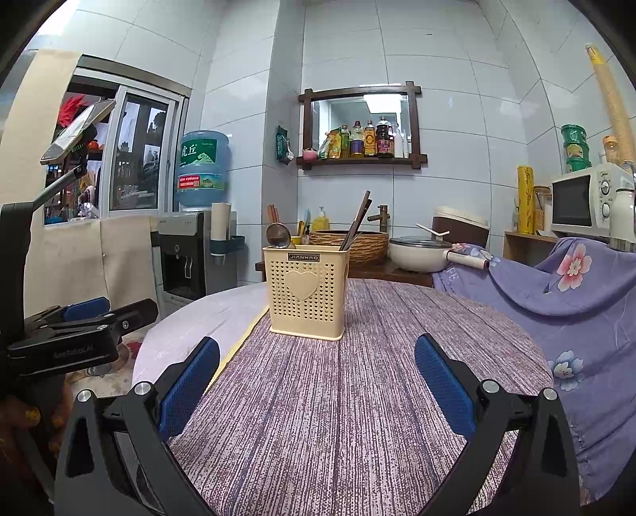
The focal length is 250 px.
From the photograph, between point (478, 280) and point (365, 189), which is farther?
point (365, 189)

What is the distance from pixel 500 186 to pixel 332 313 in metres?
1.37

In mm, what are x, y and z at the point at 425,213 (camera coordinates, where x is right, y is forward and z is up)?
(612, 1282, 310)

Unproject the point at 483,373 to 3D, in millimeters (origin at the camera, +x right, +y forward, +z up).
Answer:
(240, 271, -154)

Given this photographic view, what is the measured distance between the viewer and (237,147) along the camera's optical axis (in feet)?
3.80

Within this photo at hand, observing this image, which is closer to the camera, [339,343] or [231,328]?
[339,343]

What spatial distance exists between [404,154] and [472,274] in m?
0.77

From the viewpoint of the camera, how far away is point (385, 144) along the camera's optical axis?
1.17m

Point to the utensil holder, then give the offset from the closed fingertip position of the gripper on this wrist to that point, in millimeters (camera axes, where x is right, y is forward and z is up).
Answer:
(305, 292), offset (-21, 277, -5)

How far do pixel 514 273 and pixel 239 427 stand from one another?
958mm

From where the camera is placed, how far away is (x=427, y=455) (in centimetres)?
16.1

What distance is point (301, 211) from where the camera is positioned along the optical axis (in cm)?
153.2

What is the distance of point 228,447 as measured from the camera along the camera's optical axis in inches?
6.90

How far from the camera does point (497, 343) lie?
347 mm

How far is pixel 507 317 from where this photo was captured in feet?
1.46

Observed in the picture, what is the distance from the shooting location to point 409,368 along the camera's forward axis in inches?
12.45

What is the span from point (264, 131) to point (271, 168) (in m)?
0.21

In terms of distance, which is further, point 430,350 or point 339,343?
point 339,343
